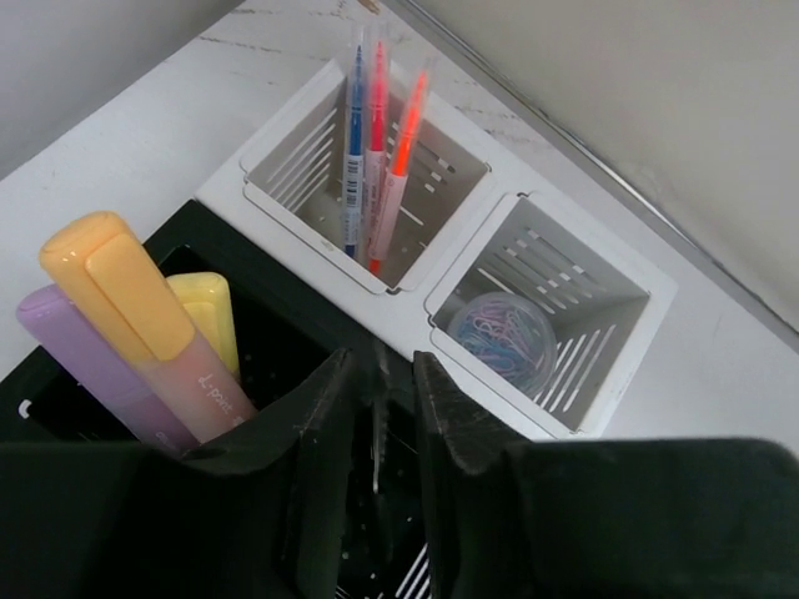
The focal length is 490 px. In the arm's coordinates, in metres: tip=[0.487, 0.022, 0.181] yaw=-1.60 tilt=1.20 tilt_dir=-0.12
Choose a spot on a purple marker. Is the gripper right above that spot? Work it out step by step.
Purple marker: at (48, 315)
Going straight down, the gripper lands at: (365, 376)
Offset right in the picture: about -0.096 m
Offset up in the picture: about 0.010 m
Picture right, in the arm's axes = (cos(yaw), sin(yaw)) = (cos(-1.60), sin(-1.60)) = (-0.029, -1.000)
Picture up, in the arm's axes = (-sin(yaw), cos(yaw)) = (1.000, -0.029)
Move = offset right * picture right + offset up * picture up = -0.096 * (-0.029, -1.000) + 0.010 * (1.000, -0.029) = (0.013, 0.096) m
New position = tip + move = (0.487, 0.022) + (0.013, 0.096) = (0.500, 0.118) m
Distance to move = sqrt(0.013^2 + 0.096^2) = 0.097 m
Lined up (within 0.02 m)? 0.097 >= 0.02, so no
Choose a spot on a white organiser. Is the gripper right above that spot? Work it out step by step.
White organiser: at (483, 225)
Going straight down, the gripper lands at: (365, 376)
Offset right in the picture: about 0.049 m
Offset up in the picture: about 0.064 m
Picture right, in the arm's axes = (cos(yaw), sin(yaw)) = (cos(-1.60), sin(-1.60)) = (-0.029, -1.000)
Picture up, in the arm's axes = (-sin(yaw), cos(yaw)) = (1.000, -0.029)
Move = offset right * picture right + offset up * picture up = 0.049 * (-0.029, -1.000) + 0.064 * (1.000, -0.029) = (0.063, -0.051) m
New position = tip + move = (0.487, 0.022) + (0.063, -0.051) = (0.550, -0.029) m
Distance to move = sqrt(0.063^2 + (-0.051)^2) = 0.081 m
Lined up (within 0.02 m)? 0.081 >= 0.02, so no
